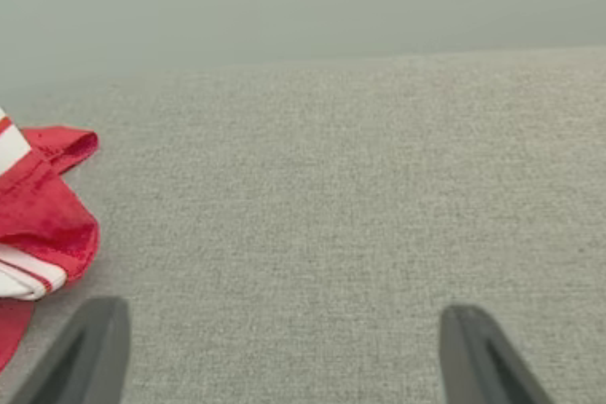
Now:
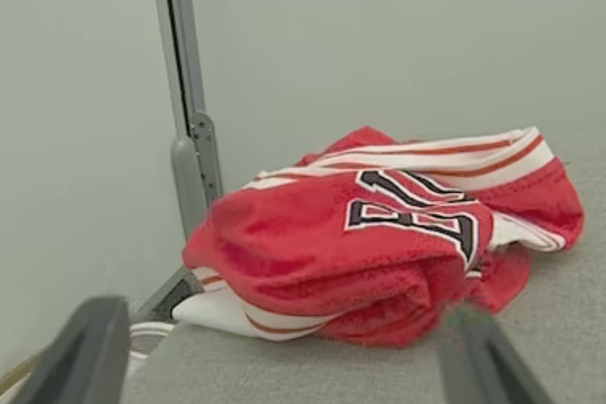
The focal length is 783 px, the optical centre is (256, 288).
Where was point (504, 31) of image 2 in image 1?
out of view
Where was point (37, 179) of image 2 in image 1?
out of view
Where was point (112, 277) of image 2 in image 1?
out of view
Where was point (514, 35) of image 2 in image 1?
out of view
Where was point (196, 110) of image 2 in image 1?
out of view
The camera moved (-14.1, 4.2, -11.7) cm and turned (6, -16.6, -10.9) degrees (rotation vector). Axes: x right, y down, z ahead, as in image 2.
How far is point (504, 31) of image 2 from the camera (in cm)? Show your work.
Same point in image 1: out of view, so can't triangulate
Depth by eye ≈ 89.4 cm
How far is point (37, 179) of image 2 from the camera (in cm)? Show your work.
Same point in image 1: out of view, so can't triangulate
Depth by eye ≈ 75.2 cm
